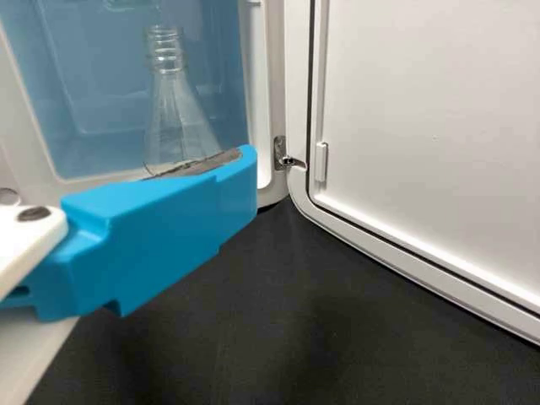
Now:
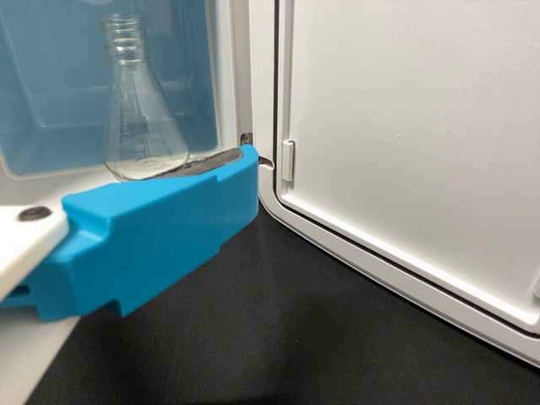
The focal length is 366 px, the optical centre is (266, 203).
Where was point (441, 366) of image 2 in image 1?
[478, 362]
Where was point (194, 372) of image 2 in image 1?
[237, 362]
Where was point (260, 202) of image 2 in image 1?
[291, 202]
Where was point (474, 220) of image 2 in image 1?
[511, 219]
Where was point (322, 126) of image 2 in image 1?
[356, 128]
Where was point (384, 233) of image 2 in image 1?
[418, 232]
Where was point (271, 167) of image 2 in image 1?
[304, 168]
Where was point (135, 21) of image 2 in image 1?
[175, 32]
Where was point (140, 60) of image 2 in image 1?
[179, 69]
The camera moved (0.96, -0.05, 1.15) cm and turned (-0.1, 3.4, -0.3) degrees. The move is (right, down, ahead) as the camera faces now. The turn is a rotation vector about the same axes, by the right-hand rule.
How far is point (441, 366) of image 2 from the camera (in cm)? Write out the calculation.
Match in image 1: (478, 362)
Lens distortion: small
Corrected for the turn = (478, 362) rotated by (0.1, -3.4, 0.3) degrees = (449, 357)
Disparity in y = 357 − 366 = -9 px, too small to triangulate
Depth by eye ≈ 21.3 cm
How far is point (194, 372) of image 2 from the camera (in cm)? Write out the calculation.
Match in image 1: (237, 362)
Lens distortion: small
Corrected for the turn = (237, 362) rotated by (0.1, -3.4, 0.3) degrees = (214, 362)
Disparity in x = 214 − 194 = 20 px
Pixels from centre = 214 − 266 = -52 px
Depth = (focal length × move right − pixels from centre × move ahead) / disparity = (366 × 0.96 − (-52) × 1.15) / 20 = (351.36 − (-59.8)) / 20 = 411.16 / 20 = 20.6 cm
